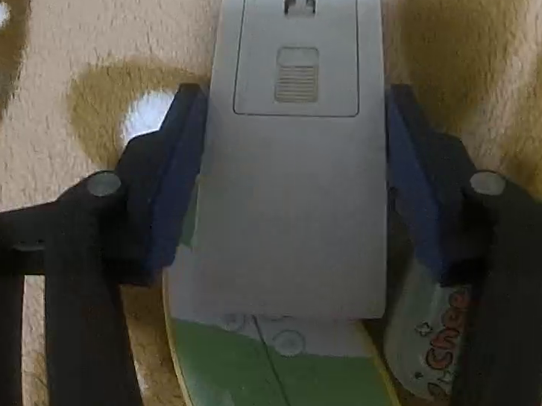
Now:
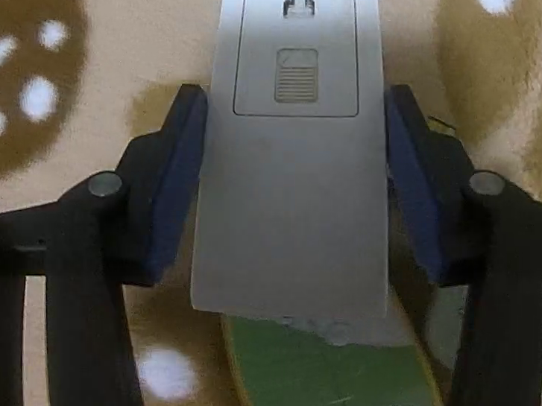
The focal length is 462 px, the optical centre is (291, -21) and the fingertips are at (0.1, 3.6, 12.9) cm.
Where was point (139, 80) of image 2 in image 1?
[80, 63]
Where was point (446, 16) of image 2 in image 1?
out of view
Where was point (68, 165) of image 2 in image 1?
[9, 153]
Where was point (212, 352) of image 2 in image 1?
[158, 357]
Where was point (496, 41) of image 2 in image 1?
[470, 12]
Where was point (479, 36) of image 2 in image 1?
[450, 6]
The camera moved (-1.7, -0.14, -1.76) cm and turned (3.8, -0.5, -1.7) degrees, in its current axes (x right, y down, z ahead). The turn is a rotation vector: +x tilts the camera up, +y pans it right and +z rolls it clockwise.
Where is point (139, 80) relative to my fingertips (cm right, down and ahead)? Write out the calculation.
In image 1: (80, 63)
Lens distortion: too large to triangulate
Depth ≈ 16.2 cm
Right of the camera ≈ -5.7 cm
Down from the camera ≈ 3.8 cm
Offset = (right, down, depth) − fingertips = (-5.7, 3.8, 16.2) − (0.1, 3.6, 12.9) = (-5.8, 0.2, 3.3) cm
Between the fingers? no
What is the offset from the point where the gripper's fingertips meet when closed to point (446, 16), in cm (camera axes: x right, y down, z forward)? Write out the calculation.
In image 1: out of view, so can't triangulate
Depth ≈ 16.8 cm
Right of the camera ≈ 5.9 cm
Down from the camera ≈ 1.4 cm
Offset = (right, down, depth) − fingertips = (5.9, 1.4, 16.8) − (0.1, 3.6, 12.9) = (5.8, -2.2, 3.9) cm
Between the fingers? no
